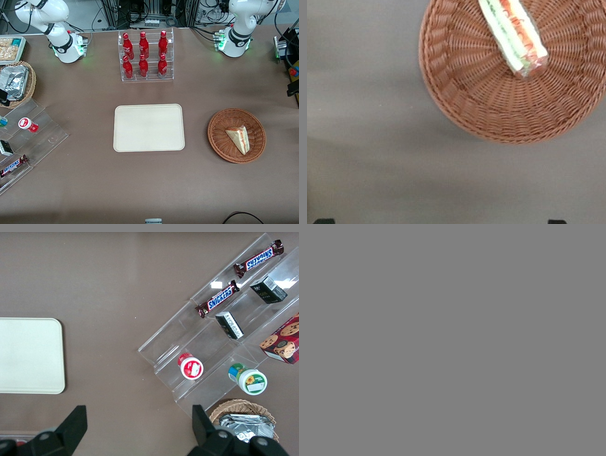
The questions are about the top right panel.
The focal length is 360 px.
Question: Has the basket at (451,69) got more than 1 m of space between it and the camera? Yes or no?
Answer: no

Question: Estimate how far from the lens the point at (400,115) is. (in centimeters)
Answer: 61.7 cm

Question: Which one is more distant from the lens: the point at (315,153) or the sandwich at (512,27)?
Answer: the point at (315,153)

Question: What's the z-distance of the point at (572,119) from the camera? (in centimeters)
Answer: 55.0 cm

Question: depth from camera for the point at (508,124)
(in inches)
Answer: 22.9 in

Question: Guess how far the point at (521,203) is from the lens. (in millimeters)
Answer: 654 mm

